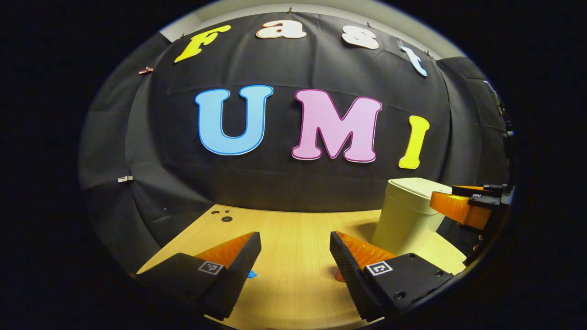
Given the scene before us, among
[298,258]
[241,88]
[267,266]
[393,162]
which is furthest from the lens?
[393,162]

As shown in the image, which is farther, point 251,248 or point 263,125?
point 263,125

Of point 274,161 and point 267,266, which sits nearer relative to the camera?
point 267,266

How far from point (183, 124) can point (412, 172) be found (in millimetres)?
1094

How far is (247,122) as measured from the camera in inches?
20.20

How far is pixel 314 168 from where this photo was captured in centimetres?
58.7

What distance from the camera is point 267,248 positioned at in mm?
419

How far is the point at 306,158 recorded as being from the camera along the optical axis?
0.567m

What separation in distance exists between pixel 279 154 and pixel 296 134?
0.110 metres

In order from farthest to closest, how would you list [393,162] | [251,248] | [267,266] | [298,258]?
1. [393,162]
2. [298,258]
3. [267,266]
4. [251,248]

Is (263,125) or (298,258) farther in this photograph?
(263,125)

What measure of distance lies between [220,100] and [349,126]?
527 mm

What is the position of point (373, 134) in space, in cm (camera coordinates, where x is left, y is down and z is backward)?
(-32.3, -16.4, -52.3)

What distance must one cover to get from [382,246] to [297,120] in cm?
59.4

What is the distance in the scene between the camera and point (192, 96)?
45.3 centimetres

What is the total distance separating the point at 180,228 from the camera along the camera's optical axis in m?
0.540

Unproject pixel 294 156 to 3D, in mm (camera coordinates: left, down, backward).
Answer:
(-2, -58, -564)

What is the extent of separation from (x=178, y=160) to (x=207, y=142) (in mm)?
212

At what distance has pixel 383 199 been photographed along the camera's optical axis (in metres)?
0.602

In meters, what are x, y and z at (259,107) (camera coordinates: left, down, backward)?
(0.131, -0.264, -0.500)

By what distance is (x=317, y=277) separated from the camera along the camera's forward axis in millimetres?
298

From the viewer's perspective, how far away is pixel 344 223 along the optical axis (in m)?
0.583

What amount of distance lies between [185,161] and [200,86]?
0.394m
